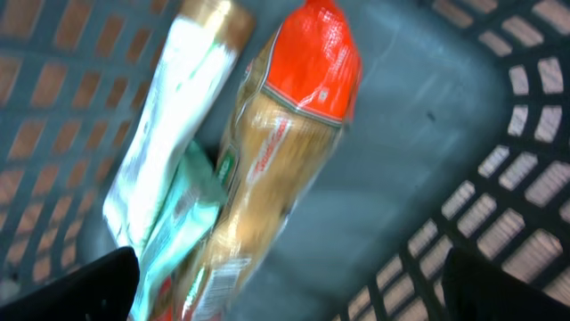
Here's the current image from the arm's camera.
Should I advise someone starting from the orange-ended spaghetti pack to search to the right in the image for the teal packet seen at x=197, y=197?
no
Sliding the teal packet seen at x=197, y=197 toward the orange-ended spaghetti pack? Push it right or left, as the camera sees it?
right
